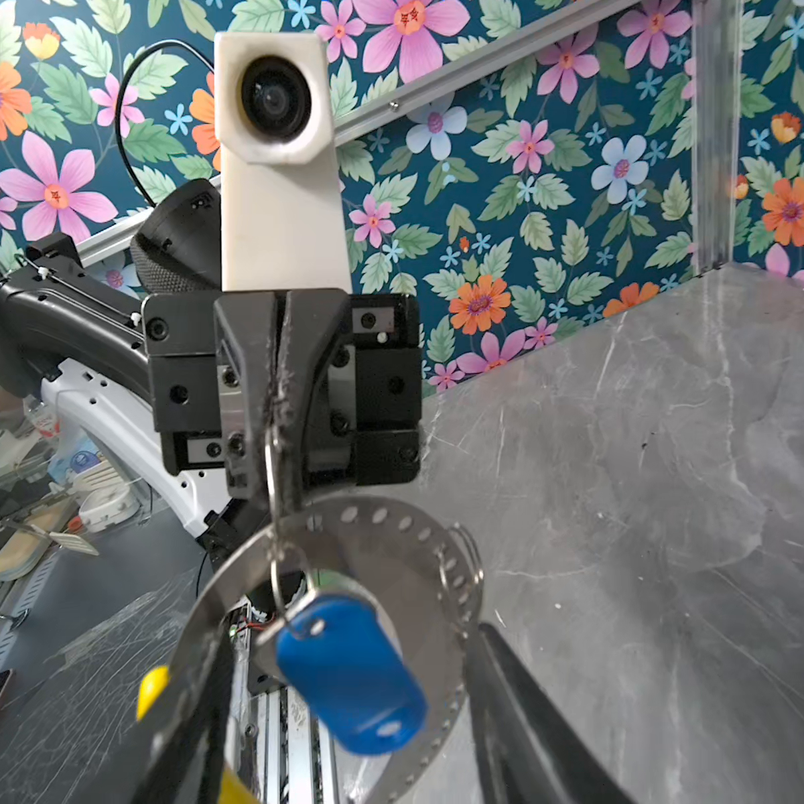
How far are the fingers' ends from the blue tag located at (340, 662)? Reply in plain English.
approx 0.016 m
